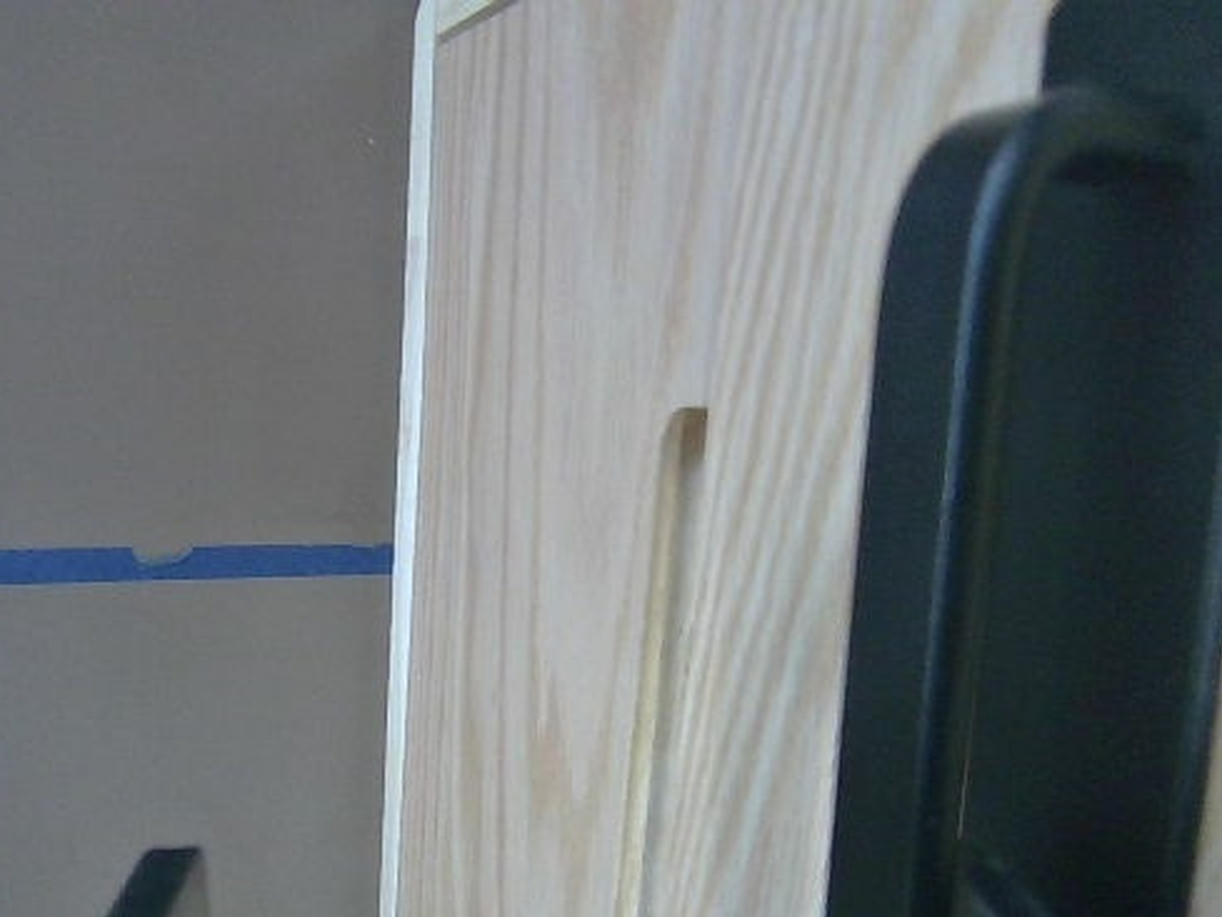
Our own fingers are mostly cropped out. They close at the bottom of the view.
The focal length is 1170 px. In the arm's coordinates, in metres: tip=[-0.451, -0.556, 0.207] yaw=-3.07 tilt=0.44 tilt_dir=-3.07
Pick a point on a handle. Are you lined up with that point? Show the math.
Handle: at (955, 268)
Where the gripper would land: (227, 598)
Offset right in the picture ≈ 0.026 m
Offset up in the picture ≈ 0.078 m
Picture right, in the arm's axes = (cos(yaw), sin(yaw)) = (cos(-3.07), sin(-3.07)) = (-0.997, -0.072)
Picture up, in the arm's axes = (-sin(yaw), cos(yaw)) = (0.072, -0.997)
Move = offset right · picture right + offset up · picture up = 0.026 · (-0.997, -0.072) + 0.078 · (0.072, -0.997) = (-0.020, -0.080) m
New position = tip + move = (-0.451, -0.556) + (-0.020, -0.080) = (-0.471, -0.636) m
Distance to move = √((-0.020)² + (-0.080)²) = 0.082 m
Lined up (within 0.02 m)? 0.082 ≥ 0.02, so no
